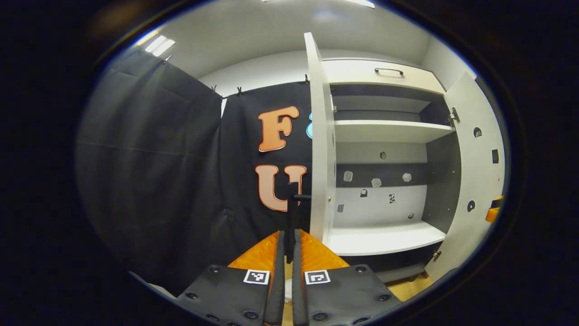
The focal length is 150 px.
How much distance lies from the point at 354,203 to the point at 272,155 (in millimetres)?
445

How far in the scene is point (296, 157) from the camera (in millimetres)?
636

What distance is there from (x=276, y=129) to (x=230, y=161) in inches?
13.91

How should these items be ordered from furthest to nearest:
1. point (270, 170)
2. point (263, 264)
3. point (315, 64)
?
1. point (270, 170)
2. point (315, 64)
3. point (263, 264)

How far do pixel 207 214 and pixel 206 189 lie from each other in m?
0.17

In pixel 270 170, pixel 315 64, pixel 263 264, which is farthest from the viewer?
pixel 270 170

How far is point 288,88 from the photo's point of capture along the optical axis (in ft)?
1.97

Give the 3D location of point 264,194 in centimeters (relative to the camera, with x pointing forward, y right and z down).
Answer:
(71.3, -12.3, 16.7)

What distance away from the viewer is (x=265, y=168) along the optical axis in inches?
27.19

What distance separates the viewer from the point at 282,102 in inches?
24.59

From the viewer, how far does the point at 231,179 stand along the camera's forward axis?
2.603 feet

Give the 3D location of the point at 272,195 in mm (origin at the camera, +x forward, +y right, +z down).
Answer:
(696, -84, 170)

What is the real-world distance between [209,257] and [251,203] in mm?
543

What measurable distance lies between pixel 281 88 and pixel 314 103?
0.61 meters

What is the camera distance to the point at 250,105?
0.70 meters

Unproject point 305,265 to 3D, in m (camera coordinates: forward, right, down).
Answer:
(0.062, 0.009, 0.064)

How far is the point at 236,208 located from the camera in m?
0.77

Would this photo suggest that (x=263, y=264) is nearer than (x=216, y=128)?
Yes

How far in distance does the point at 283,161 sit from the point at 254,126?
0.868 feet

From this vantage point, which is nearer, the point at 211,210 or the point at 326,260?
the point at 326,260

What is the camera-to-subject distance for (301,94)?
582 millimetres

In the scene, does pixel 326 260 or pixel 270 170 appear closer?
pixel 326 260

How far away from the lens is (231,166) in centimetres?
79.6
